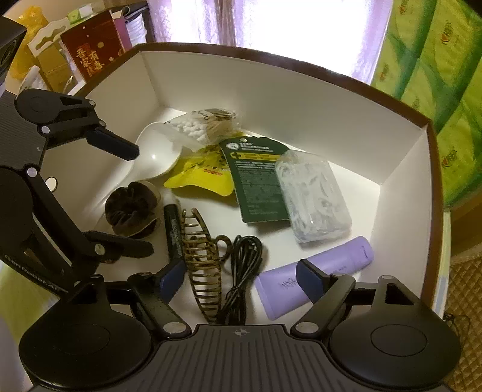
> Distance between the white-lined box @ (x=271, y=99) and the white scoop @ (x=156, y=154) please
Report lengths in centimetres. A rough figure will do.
About 15 cm apart.
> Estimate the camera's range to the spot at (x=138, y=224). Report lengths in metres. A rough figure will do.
Maybe 0.20 m.
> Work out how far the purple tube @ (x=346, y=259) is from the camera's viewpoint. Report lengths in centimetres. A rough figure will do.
The purple tube @ (x=346, y=259) sits about 18 cm away.
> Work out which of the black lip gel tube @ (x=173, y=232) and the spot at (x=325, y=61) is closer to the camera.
Pretty sure it's the black lip gel tube @ (x=173, y=232).
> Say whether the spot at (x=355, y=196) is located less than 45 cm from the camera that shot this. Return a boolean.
True
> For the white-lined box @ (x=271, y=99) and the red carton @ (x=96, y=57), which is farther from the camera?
I'd go with the red carton.
